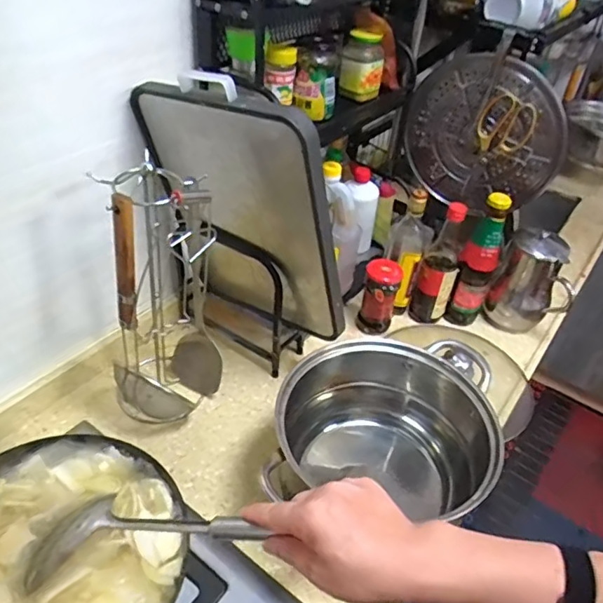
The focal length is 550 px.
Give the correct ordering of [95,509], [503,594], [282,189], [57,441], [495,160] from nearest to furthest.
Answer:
[503,594] < [95,509] < [57,441] < [282,189] < [495,160]

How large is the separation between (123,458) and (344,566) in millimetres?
350

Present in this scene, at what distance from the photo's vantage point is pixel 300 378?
73.3cm

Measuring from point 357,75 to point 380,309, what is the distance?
0.42 metres

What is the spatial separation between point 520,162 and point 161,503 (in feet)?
2.92

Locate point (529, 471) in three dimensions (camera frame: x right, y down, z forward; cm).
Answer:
(79.8, 59.6, 191.1)

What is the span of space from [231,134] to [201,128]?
0.06 meters

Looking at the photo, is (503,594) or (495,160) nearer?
(503,594)

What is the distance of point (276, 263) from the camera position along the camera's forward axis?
839 mm

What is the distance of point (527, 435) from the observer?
2.00 m

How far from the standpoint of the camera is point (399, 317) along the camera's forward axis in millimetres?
1092

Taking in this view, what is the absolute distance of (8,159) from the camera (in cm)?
66.6

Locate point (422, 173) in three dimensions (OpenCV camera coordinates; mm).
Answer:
(265, -280, 1194)

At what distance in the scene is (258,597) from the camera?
0.66 meters

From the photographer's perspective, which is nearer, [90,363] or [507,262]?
[90,363]

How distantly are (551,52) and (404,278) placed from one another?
1.15 metres

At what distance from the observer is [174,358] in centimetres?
89.1

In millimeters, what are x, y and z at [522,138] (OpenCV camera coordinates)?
(421, -310, 1036)

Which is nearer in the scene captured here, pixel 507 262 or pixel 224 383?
pixel 224 383

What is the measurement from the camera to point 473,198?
115.9cm

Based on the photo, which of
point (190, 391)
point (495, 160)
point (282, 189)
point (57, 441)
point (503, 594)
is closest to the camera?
point (503, 594)

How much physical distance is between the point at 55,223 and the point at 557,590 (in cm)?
69.1

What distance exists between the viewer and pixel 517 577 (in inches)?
15.03
